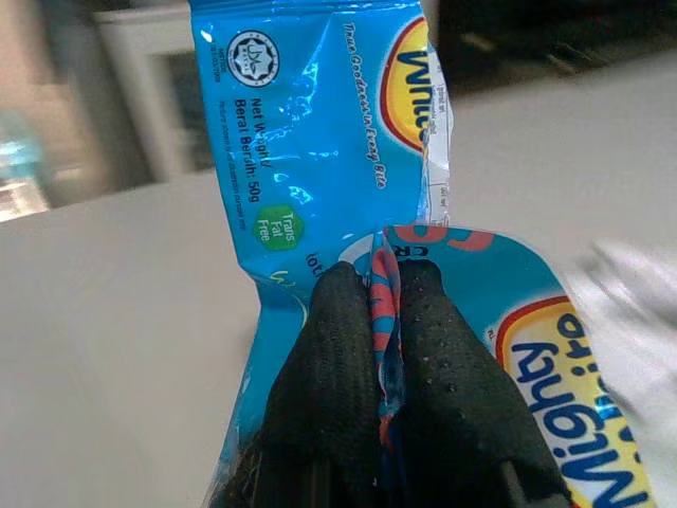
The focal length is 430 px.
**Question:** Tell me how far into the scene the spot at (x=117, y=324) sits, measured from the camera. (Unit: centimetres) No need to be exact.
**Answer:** It's about 28 cm away.

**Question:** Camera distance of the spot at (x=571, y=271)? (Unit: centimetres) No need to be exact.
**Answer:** Estimated at 27 cm.

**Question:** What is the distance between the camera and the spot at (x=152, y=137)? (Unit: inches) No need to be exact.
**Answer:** Maybe 36 in.

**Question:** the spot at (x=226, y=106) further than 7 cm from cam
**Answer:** yes

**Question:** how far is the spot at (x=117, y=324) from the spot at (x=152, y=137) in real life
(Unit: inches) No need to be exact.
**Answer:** ~29 in

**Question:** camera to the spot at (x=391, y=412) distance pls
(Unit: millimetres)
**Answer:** Roughly 65 mm from the viewpoint.

